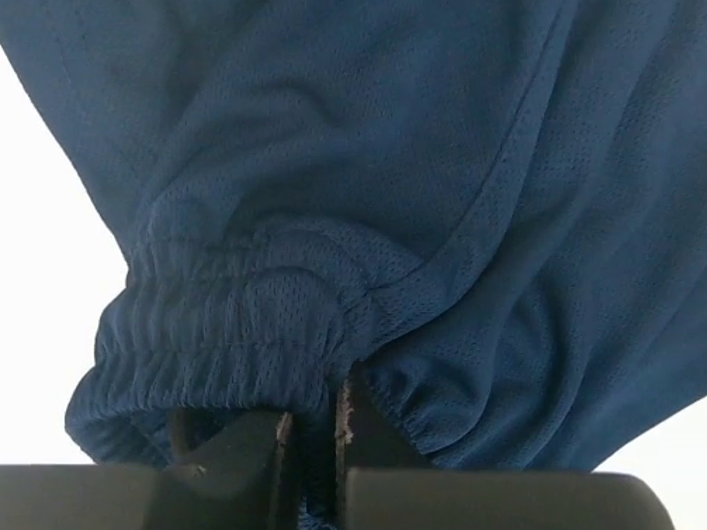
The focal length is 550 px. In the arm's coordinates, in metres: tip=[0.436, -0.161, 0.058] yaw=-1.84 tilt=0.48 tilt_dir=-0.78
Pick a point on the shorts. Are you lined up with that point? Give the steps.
Shorts: at (429, 159)
Where the gripper would land: (297, 298)
Offset right in the image ≈ 0.034 m
Offset up in the image ≈ 0.050 m
Image right, in the arm's axes = (cos(yaw), sin(yaw)) = (cos(-1.84), sin(-1.84)) = (-0.266, -0.964)
Image up, in the arm's axes = (-sin(yaw), cos(yaw)) = (0.964, -0.266)
Move = offset right * image right + offset up * image up = 0.034 * (-0.266, -0.964) + 0.050 * (0.964, -0.266) = (0.039, -0.046) m
Target = tip + move = (0.436, -0.161) + (0.039, -0.046) = (0.475, -0.207) m
Distance to move = sqrt(0.039^2 + (-0.046)^2) = 0.060 m
Lined up (within 0.02 m)? 0.060 >= 0.02, so no
